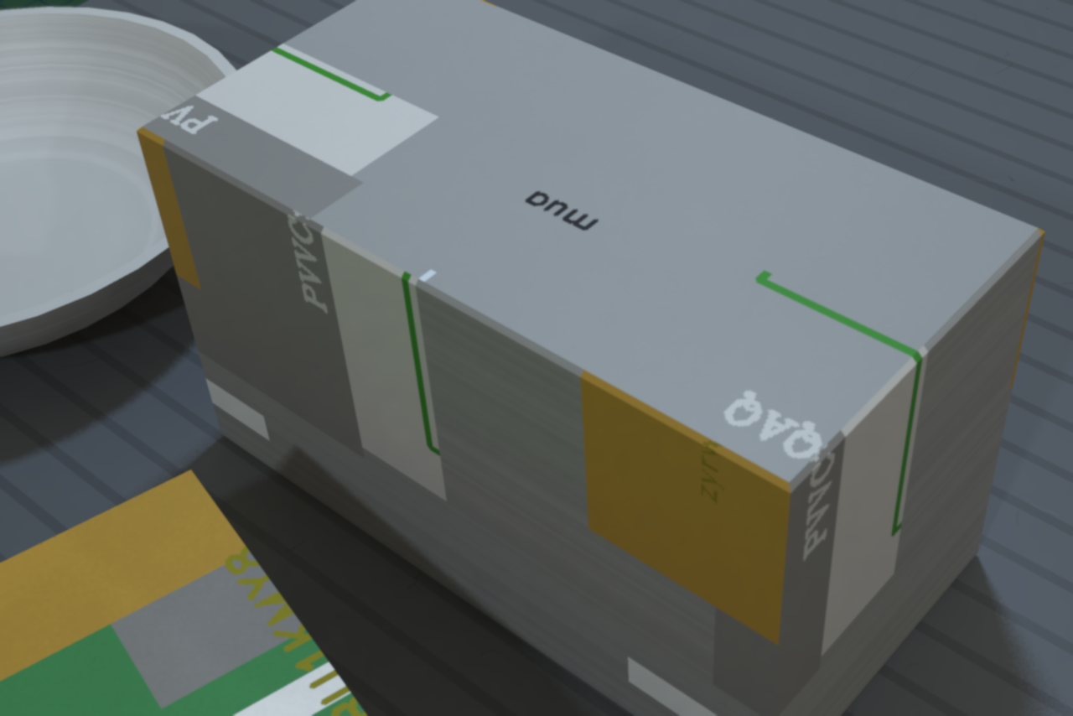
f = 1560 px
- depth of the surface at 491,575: 26.5 centimeters
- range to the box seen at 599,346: 21.5 centimeters
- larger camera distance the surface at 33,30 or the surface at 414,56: the surface at 33,30
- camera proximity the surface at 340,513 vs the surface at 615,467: the surface at 615,467
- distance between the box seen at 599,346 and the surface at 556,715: 7.6 centimeters
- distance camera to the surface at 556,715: 26.0 centimeters
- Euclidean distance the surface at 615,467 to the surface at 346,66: 9.5 centimeters
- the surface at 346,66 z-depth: 27.1 centimeters
